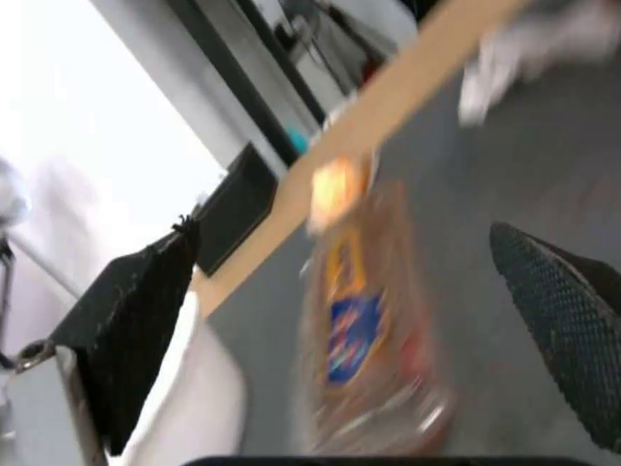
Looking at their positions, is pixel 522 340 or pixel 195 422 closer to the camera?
pixel 522 340

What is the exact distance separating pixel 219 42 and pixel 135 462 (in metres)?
0.741

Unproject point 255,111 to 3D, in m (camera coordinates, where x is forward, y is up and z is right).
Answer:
(0.890, 0.235, -0.141)

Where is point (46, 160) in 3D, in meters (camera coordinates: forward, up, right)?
(0.830, 0.130, -0.625)

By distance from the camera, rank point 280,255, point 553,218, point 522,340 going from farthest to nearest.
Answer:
point 280,255, point 553,218, point 522,340

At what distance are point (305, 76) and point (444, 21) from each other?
1.136 metres

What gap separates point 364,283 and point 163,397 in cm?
17.6

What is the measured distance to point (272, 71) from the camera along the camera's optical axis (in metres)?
1.252

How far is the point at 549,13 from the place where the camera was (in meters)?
0.372

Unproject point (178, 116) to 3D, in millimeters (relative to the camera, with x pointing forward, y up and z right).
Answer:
(768, 193, -291)

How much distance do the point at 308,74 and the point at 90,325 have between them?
172.6 cm

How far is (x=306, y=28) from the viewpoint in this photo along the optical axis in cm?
214.2

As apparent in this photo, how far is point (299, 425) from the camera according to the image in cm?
28.7

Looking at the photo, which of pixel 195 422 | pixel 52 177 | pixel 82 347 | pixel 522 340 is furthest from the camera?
pixel 52 177

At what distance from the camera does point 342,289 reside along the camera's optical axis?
285 mm

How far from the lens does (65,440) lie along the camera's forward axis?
0.060 m

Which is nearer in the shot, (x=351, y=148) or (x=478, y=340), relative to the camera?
(x=478, y=340)

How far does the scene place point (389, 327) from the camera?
23.6 centimetres

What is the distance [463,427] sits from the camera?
0.634 feet

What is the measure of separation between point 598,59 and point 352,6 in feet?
8.555

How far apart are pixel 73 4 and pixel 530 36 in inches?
31.61

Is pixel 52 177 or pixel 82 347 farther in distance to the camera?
pixel 52 177

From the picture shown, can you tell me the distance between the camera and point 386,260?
27.7cm
